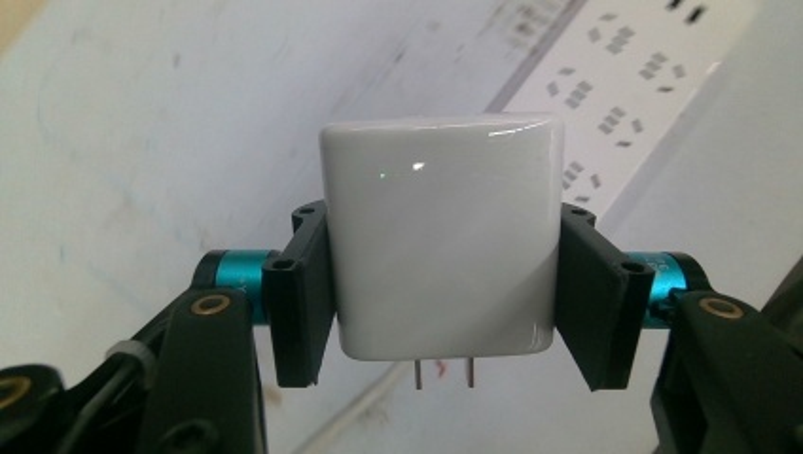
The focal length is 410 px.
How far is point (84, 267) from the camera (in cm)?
27.2
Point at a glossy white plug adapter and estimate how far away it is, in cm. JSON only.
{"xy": [442, 184], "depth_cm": 8.4}
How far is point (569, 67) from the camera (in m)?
0.247
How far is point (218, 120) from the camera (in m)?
0.275
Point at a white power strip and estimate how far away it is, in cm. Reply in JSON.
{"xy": [627, 63], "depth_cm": 24.7}
